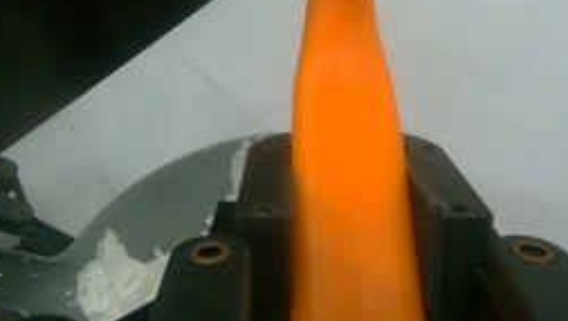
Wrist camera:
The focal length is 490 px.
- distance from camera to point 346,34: 0.11 m.
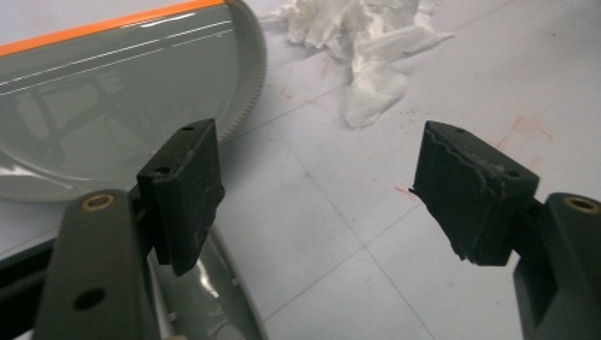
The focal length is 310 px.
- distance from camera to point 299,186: 0.17 m.
